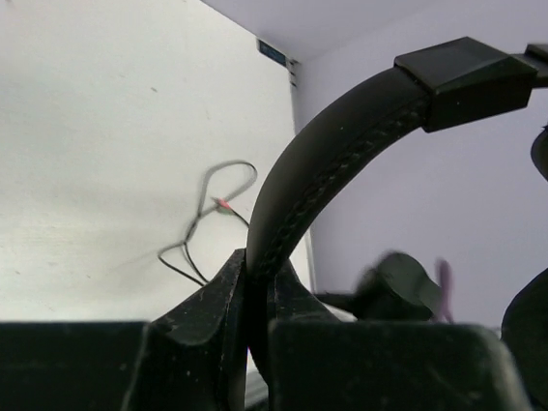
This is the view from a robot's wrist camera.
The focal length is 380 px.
The estimated depth of the spot at pixel (520, 25) from the camera is 70.0 cm.
Measured from the camera, the spot at pixel (330, 5) is 78.6 cm away.
The spot at pixel (404, 73) sits 9.3 cm from the camera.
The distance separating the spot at pixel (294, 5) and the spot at pixel (404, 73) is roughly 77.9 cm.
From the viewpoint of this photo, the spot at pixel (294, 5) is 77.7 cm away.
Between the spot at pixel (18, 318) and the spot at pixel (237, 39), the one lying at greater depth is the spot at pixel (237, 39).
